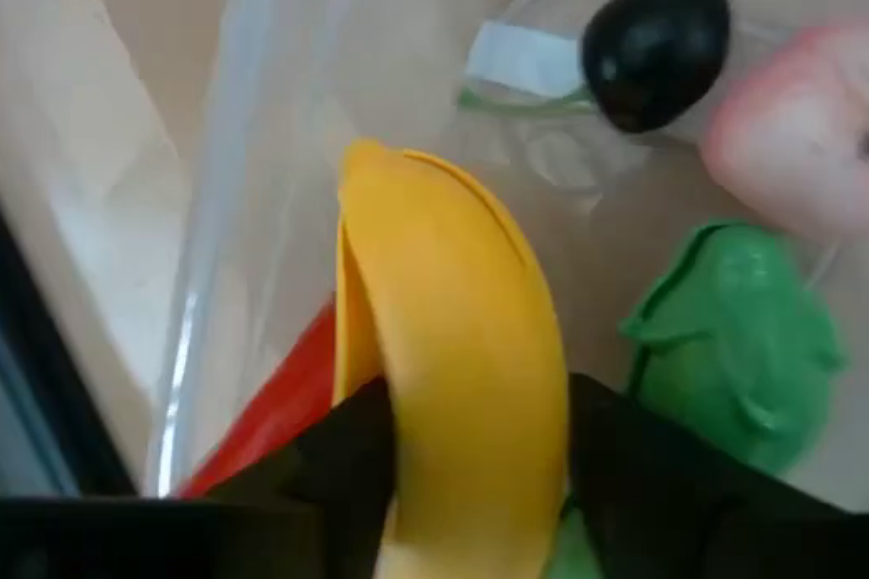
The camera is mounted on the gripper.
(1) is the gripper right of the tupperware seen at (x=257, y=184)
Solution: yes
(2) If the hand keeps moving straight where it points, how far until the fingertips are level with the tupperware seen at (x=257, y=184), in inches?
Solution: ~2.2in
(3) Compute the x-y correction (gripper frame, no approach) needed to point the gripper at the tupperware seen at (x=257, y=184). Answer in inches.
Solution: 2.4in left and 1.4in up
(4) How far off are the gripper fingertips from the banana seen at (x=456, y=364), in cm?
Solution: ~2.7cm
